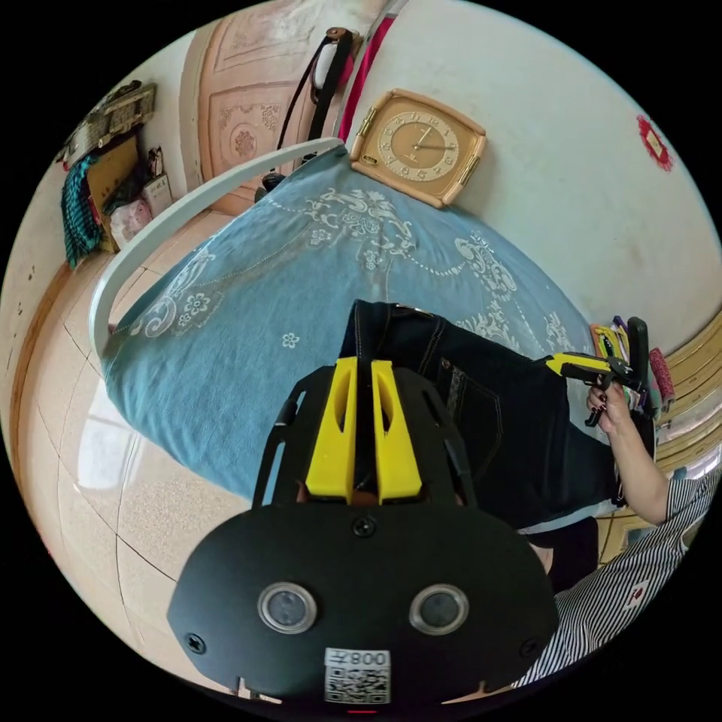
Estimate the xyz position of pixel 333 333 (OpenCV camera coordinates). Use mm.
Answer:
(-50, -59, 351)

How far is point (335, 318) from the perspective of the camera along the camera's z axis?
36.2 cm

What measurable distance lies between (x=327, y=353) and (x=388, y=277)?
9.29 inches

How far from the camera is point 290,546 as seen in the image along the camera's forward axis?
0.137 feet

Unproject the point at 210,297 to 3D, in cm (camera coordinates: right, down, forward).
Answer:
(-26.3, -12.2, 29.6)

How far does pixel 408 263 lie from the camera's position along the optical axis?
0.48 meters

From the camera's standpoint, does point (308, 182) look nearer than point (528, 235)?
Yes

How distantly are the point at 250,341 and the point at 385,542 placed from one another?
322 millimetres

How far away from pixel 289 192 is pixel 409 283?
43.7 cm

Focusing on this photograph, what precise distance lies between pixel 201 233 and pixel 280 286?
1.56 metres

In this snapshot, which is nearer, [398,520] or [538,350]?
[398,520]

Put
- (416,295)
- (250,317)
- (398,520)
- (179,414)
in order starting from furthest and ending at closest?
(416,295) → (250,317) → (179,414) → (398,520)

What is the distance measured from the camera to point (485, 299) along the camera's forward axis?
53.8 cm

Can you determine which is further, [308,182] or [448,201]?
[448,201]

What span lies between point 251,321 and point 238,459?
0.690 ft

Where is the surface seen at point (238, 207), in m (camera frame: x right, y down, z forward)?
(-0.913, -1.180, 1.117)

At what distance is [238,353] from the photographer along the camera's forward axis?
0.934 feet

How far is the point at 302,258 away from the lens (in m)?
0.39

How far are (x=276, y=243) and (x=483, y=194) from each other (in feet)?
3.14

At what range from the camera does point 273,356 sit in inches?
11.90

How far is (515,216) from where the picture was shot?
2.268ft

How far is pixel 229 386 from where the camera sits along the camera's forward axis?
0.868 feet

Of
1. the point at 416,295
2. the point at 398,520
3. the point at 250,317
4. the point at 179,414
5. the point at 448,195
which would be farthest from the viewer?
the point at 448,195
